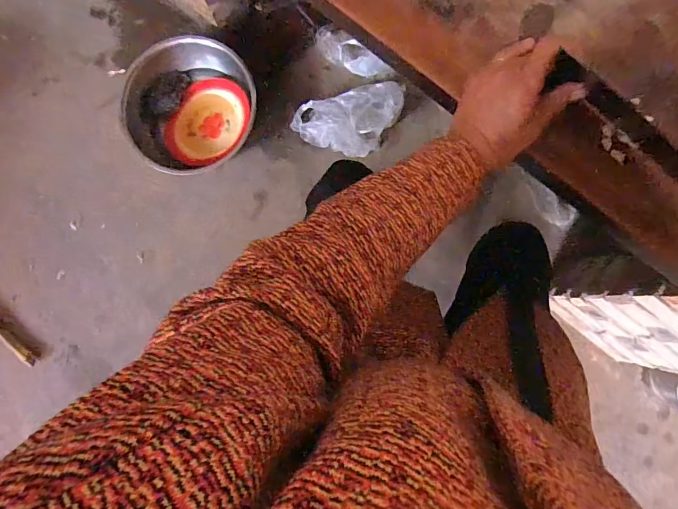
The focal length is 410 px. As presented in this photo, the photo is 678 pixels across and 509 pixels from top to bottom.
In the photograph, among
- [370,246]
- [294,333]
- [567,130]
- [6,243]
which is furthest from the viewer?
[6,243]

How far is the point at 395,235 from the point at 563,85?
18.8 centimetres

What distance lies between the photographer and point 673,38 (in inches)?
15.32

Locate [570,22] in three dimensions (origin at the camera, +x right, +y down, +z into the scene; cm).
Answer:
(22.2, -22.3, 39.3)

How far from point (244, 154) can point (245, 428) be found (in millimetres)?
955

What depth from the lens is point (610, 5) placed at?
1.279 feet

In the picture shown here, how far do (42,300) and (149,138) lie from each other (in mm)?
489

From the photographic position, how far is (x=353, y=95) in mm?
957

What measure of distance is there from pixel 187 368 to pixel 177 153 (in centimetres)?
94.8

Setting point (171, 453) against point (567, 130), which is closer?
point (171, 453)

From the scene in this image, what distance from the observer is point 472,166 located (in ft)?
1.151

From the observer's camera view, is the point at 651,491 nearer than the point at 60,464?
No

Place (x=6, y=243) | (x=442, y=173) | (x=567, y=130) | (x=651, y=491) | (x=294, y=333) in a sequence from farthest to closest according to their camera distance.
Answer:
(x=6, y=243) > (x=651, y=491) > (x=567, y=130) > (x=442, y=173) > (x=294, y=333)

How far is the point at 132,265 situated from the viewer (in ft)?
3.358

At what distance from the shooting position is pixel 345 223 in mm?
312

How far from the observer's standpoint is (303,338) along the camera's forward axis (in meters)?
0.256

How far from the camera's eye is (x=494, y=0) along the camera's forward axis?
39.1cm

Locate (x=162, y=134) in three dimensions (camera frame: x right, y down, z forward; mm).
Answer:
(-452, -308, 1047)

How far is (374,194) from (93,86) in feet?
4.725

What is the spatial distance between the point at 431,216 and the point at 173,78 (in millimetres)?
916

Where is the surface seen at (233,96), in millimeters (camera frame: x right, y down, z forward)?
(-258, -386, 999)

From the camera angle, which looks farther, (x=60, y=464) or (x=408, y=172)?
(x=408, y=172)

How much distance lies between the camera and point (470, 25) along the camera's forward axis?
0.392 m
